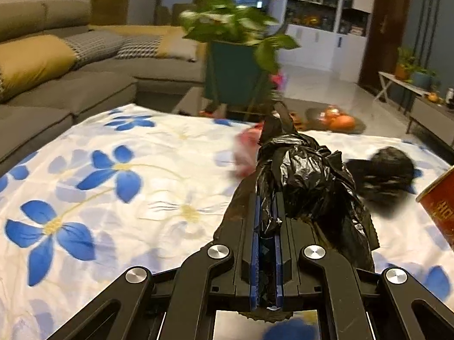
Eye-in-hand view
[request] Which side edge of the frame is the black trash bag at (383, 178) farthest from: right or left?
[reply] left
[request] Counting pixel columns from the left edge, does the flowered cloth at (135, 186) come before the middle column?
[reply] yes
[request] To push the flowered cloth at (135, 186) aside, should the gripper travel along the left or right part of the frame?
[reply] left
